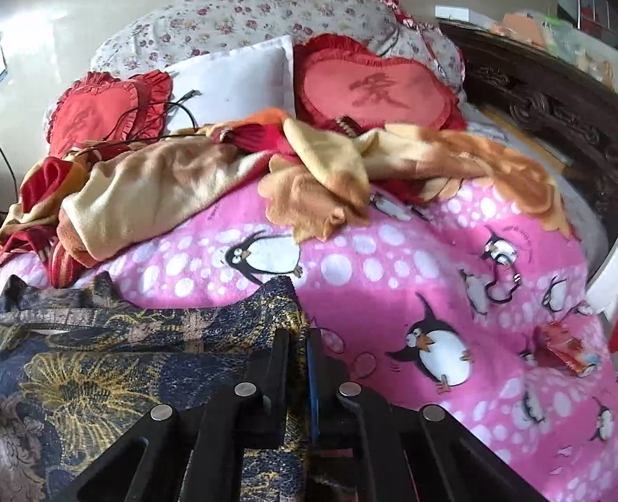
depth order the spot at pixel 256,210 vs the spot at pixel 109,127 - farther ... the spot at pixel 109,127
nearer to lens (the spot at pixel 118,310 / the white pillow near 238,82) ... the spot at pixel 118,310
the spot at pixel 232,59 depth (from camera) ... 47.3 cm
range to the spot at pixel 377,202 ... 22.9 cm
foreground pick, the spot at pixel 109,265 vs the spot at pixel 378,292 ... the spot at pixel 378,292
